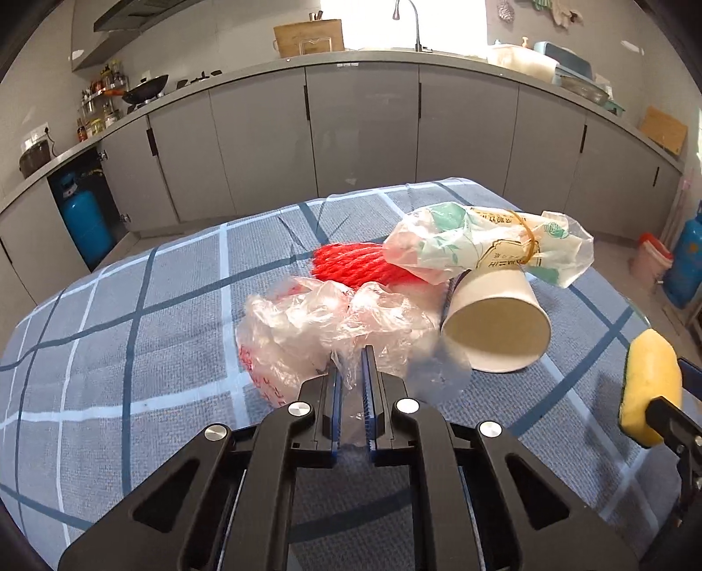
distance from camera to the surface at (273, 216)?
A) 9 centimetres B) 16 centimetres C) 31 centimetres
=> C
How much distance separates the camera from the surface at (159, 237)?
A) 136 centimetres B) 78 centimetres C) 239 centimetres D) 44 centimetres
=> A
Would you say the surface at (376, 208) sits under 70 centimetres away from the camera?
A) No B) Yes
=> B
